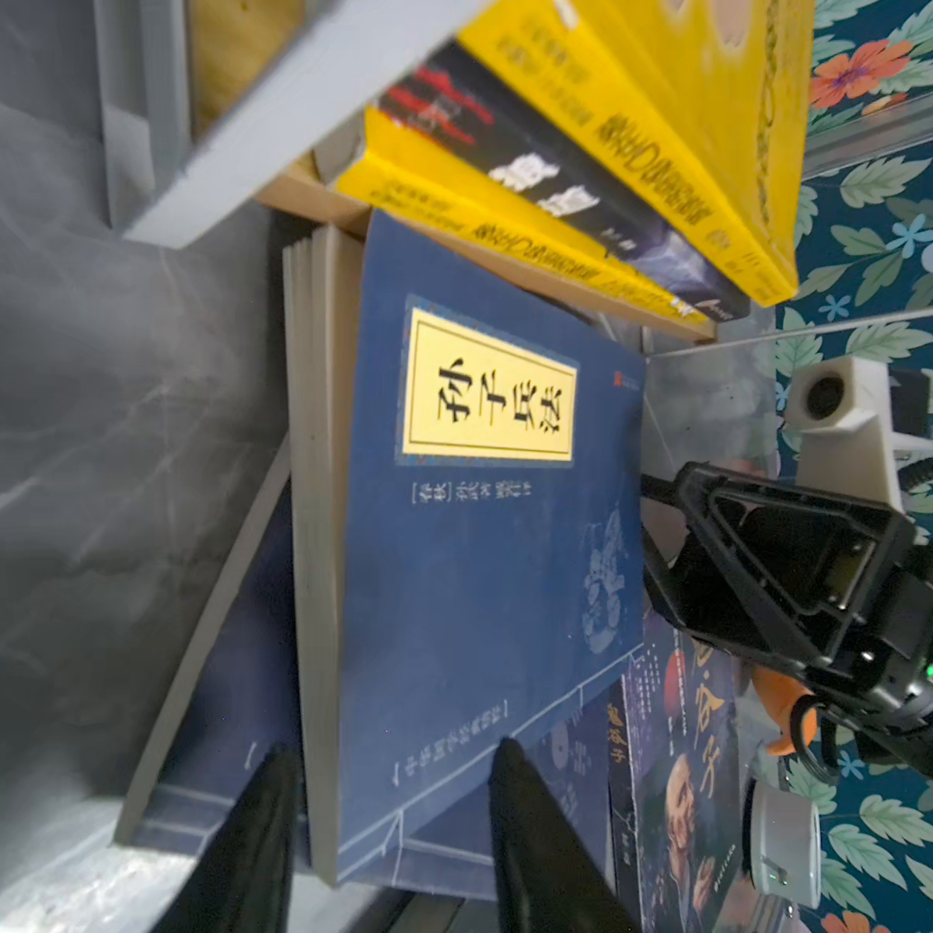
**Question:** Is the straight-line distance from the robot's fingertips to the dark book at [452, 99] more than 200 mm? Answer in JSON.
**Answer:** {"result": false}

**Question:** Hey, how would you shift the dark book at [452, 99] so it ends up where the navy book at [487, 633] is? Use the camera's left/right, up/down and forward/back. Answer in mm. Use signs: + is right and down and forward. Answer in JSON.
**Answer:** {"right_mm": 16, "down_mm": 97, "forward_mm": 63}

